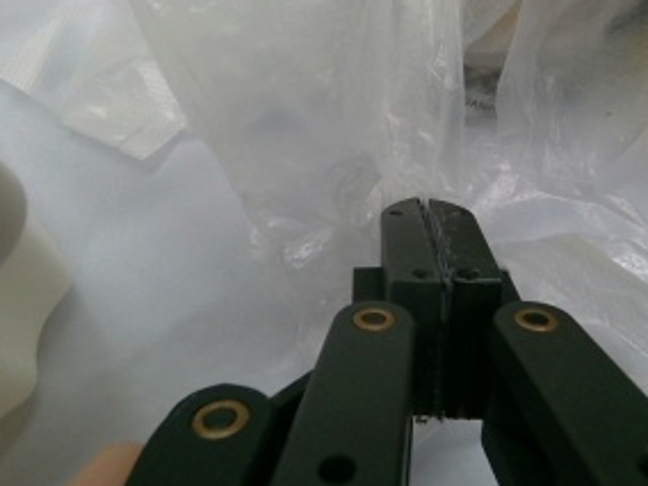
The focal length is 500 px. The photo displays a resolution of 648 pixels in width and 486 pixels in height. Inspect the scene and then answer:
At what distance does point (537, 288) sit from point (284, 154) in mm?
64

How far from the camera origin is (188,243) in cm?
11.9

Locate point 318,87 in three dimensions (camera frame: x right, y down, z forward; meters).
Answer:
(-0.001, -0.038, 0.122)

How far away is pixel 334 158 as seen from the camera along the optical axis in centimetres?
11.4

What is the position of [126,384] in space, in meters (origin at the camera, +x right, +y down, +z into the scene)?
(-0.040, 0.029, 0.107)

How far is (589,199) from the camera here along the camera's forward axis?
11.2cm

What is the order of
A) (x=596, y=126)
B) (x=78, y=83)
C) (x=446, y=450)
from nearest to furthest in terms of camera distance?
(x=446, y=450) → (x=596, y=126) → (x=78, y=83)

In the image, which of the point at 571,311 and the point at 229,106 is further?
the point at 229,106

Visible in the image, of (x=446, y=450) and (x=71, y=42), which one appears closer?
(x=446, y=450)

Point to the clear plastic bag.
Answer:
(347, 108)

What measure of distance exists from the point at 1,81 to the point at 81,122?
2.6 cm

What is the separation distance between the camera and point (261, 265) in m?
0.112

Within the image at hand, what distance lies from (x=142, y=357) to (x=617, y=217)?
0.110m

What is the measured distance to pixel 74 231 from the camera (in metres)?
0.121

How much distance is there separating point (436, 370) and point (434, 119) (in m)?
0.056

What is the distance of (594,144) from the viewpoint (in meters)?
0.117

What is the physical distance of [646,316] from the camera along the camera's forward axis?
3.81 inches

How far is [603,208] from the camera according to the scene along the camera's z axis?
110 millimetres
